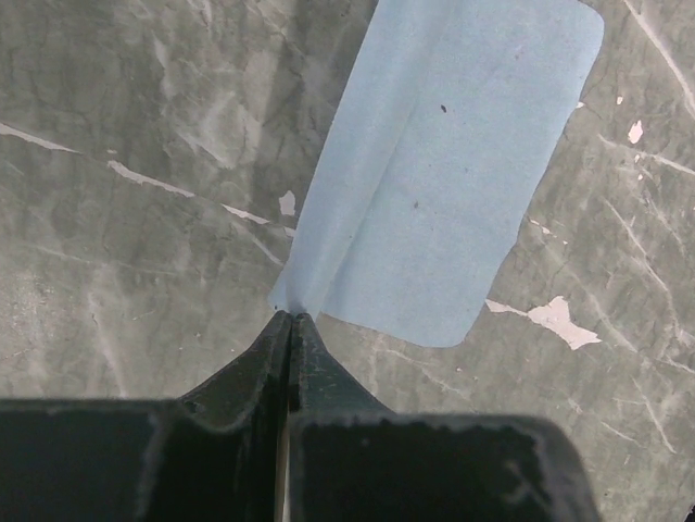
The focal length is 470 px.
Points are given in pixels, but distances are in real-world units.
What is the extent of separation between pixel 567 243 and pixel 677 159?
0.186 ft

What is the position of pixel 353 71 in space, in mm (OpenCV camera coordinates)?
(2, -66, 164)

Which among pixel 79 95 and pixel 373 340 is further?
pixel 373 340

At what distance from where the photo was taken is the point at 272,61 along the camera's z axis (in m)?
0.159

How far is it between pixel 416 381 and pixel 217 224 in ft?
0.346

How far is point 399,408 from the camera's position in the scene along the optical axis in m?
0.203

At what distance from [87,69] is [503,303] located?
0.179 metres

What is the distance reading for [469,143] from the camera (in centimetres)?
18.1

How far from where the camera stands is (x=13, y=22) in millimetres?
139

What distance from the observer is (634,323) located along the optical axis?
21.9cm

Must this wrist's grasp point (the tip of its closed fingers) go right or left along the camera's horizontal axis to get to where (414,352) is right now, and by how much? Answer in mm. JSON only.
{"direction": "right", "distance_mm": 45}

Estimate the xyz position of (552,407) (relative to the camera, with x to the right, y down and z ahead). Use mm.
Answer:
(93, 67, 221)

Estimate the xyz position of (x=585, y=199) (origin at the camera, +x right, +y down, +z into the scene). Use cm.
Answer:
(9.7, -2.5, 19.8)

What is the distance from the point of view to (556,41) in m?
0.179

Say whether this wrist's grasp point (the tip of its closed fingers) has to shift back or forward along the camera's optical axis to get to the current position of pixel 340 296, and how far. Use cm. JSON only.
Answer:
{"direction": "forward", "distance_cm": 3.7}

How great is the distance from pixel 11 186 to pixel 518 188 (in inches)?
7.30

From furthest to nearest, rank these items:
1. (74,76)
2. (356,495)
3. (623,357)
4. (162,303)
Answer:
(623,357) → (162,303) → (74,76) → (356,495)

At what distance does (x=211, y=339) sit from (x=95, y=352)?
0.043 m

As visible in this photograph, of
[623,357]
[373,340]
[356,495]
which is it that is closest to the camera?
[356,495]

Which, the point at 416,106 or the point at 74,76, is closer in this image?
the point at 74,76

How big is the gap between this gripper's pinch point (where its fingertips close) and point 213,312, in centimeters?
4.4

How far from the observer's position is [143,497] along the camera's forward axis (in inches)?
1.16

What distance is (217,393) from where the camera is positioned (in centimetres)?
8.1

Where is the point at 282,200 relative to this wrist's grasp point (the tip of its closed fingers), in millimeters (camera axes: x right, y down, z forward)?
(-7, -40, 23)

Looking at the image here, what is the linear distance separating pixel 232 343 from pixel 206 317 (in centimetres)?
1.5

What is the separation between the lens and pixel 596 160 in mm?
195

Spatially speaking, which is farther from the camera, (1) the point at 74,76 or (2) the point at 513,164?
(2) the point at 513,164
